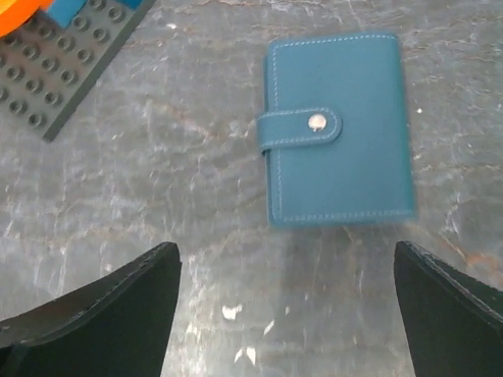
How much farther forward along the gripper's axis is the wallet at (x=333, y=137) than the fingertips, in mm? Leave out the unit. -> 89
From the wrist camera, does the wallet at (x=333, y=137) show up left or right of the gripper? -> right
